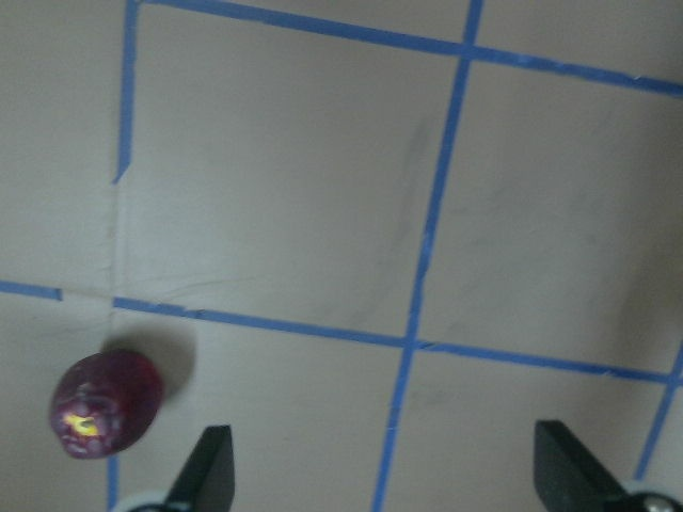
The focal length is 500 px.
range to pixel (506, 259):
0.40 meters
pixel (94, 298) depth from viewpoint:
0.41 meters
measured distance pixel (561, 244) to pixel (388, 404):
0.20 meters
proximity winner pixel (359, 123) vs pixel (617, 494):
pixel (617, 494)
